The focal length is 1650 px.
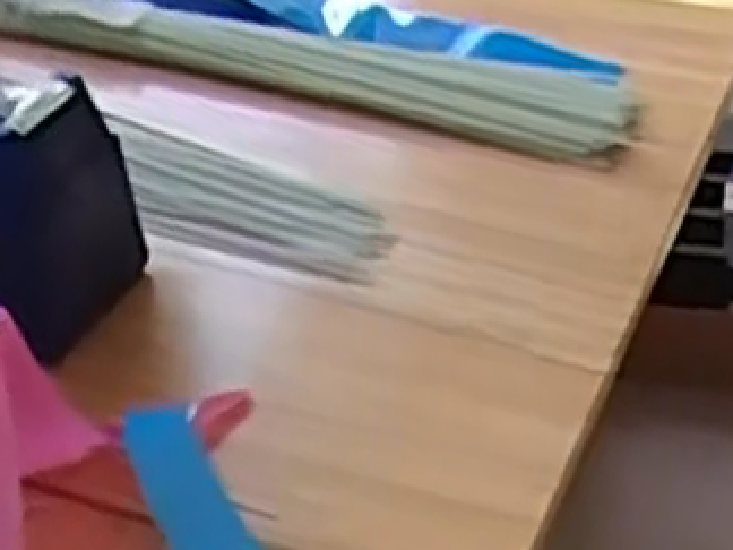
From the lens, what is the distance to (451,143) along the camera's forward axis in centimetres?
70.8

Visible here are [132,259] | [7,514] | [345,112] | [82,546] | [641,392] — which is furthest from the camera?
[641,392]

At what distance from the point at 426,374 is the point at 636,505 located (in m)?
0.617

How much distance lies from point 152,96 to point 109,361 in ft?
0.580

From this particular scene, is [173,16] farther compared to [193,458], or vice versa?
[173,16]

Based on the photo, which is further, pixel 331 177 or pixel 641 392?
pixel 641 392

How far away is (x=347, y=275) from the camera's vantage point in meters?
0.650

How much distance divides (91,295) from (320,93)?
16.7cm

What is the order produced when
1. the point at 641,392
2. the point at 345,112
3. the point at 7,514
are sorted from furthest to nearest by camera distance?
the point at 641,392 > the point at 345,112 > the point at 7,514

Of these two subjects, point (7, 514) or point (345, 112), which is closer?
point (7, 514)

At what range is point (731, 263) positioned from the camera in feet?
4.386

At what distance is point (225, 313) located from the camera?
0.642 metres

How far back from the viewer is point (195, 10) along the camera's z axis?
0.787 metres

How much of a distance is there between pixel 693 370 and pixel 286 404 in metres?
0.746

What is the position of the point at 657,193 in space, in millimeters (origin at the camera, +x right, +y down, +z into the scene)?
(120, -34, 679)

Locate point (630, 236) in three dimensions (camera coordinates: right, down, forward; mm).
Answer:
(105, -15, 661)

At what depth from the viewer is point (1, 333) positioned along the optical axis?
1.709 ft

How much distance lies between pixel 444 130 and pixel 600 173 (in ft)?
0.236

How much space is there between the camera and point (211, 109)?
2.434 ft

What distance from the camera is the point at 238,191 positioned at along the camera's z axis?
697 mm

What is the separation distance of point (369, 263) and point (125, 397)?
0.112 metres

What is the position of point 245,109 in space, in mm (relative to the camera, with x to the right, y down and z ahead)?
(-55, -74, 742)

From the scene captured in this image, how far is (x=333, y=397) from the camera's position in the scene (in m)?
0.599
